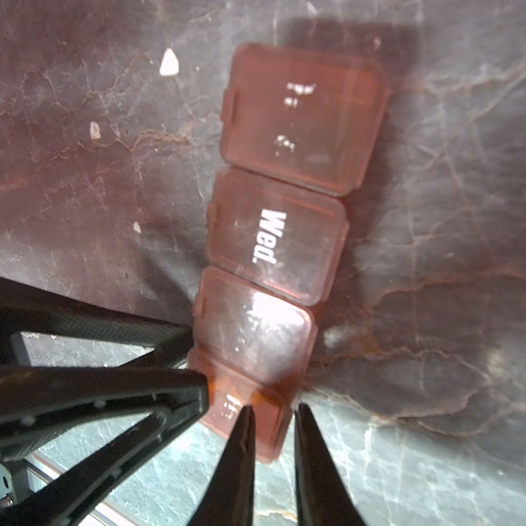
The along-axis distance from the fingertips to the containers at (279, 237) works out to 0.5 in.
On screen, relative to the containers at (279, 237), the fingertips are lower.
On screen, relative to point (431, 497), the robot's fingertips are higher.
